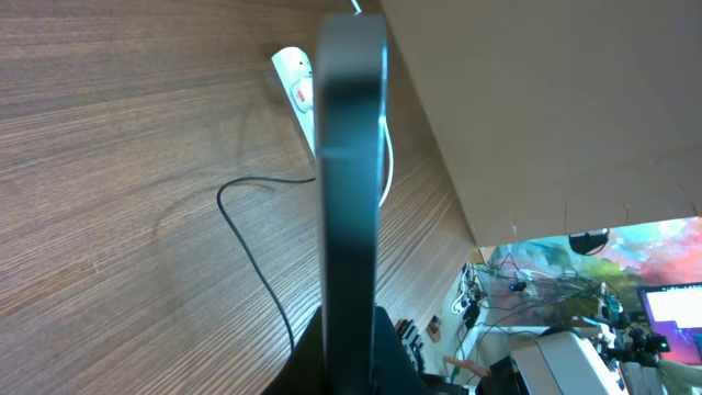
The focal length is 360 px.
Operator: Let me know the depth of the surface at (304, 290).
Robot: ~0.518 m.
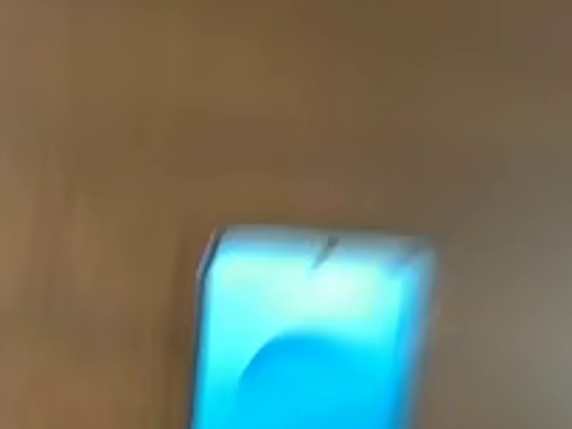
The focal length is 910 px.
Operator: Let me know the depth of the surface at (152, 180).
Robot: ~0.273 m.
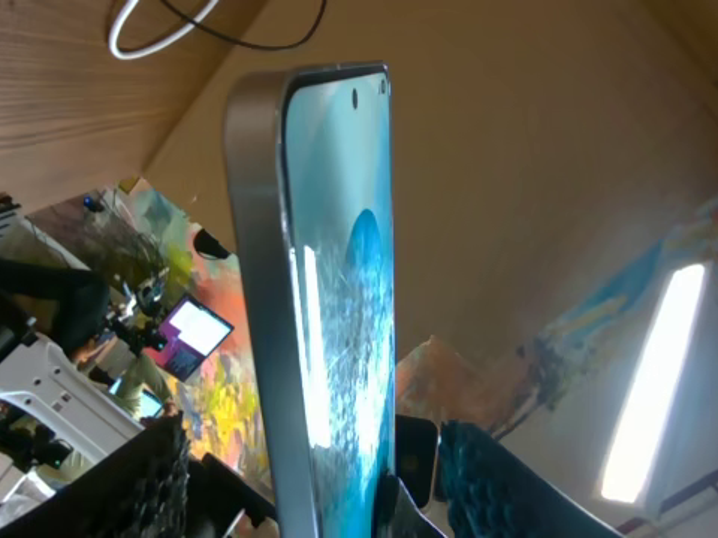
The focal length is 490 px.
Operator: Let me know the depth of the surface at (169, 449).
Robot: ~0.082 m.
